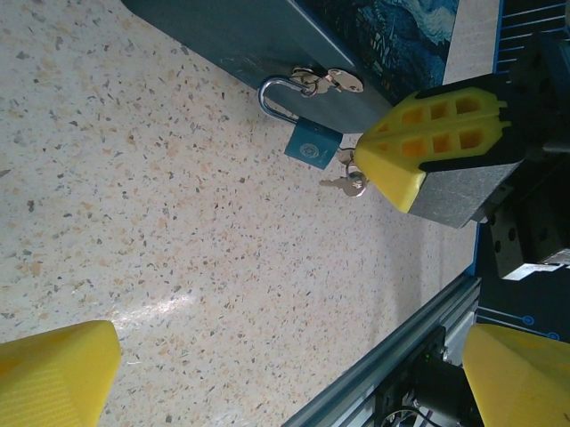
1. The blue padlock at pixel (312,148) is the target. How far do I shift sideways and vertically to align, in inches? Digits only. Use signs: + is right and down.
[0.4, -0.9]
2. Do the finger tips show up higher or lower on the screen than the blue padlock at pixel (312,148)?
lower
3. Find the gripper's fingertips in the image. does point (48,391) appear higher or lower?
lower
